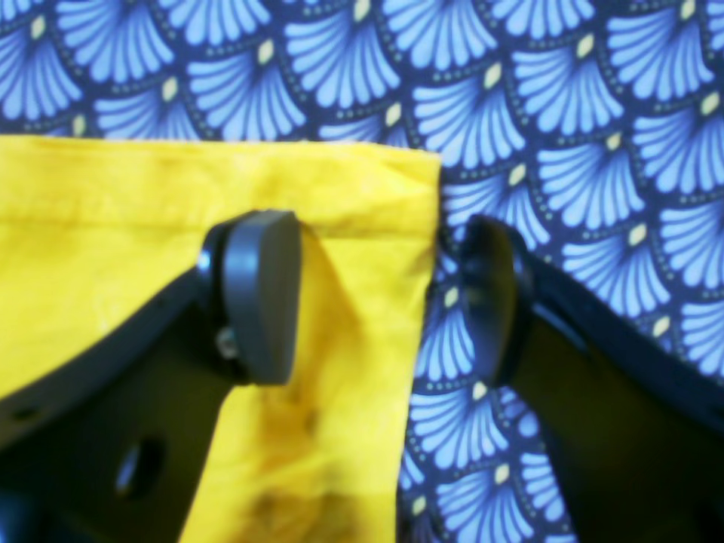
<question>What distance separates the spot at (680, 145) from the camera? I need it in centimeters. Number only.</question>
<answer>10.9</answer>
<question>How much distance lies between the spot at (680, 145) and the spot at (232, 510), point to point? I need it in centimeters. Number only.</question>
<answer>16.3</answer>
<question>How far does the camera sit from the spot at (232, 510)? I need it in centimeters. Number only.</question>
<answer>12.2</answer>
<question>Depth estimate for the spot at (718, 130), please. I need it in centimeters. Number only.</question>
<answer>10.9</answer>
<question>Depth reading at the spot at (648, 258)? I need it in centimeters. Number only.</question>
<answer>11.2</answer>
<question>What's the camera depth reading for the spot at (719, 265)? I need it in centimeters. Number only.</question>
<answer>11.2</answer>
